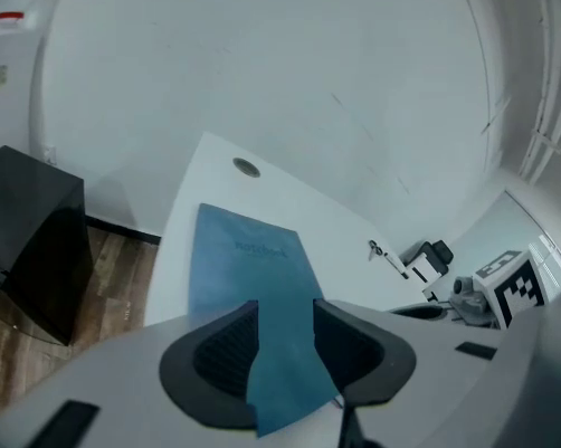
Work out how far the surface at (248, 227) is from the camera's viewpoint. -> 208 mm
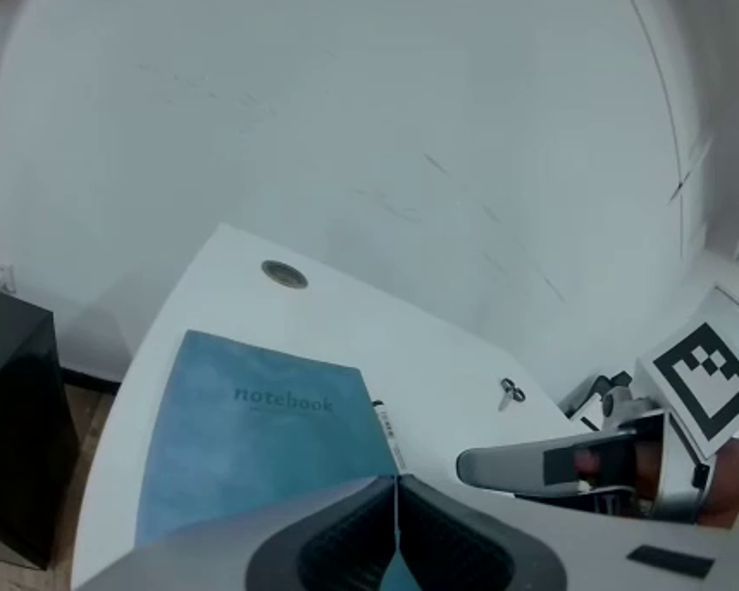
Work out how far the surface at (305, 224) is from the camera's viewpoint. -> 643 mm
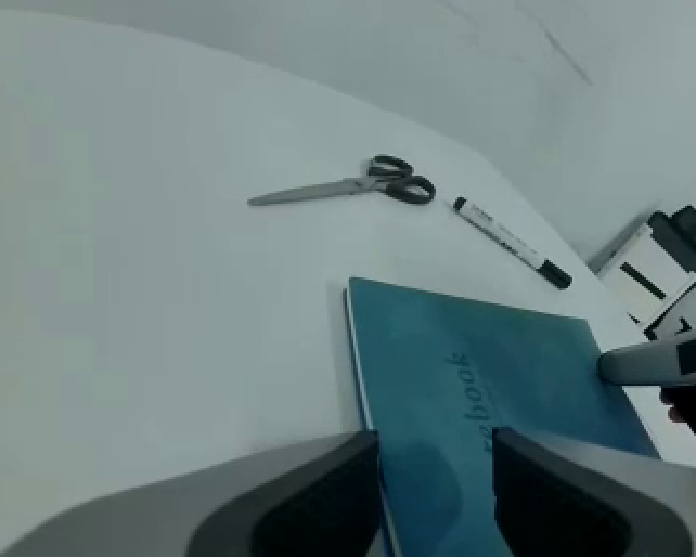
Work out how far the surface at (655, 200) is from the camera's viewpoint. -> 1336 mm
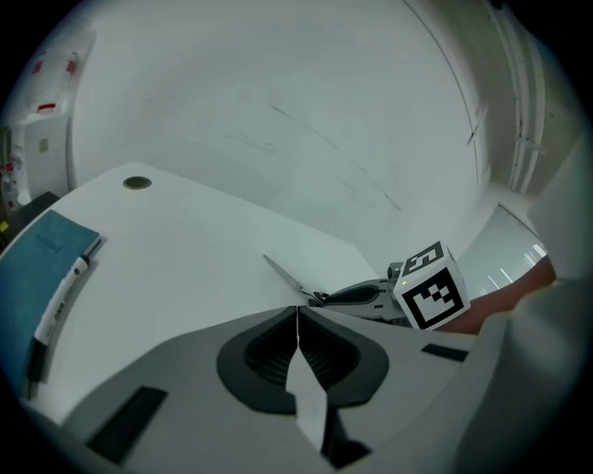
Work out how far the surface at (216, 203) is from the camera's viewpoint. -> 319 mm
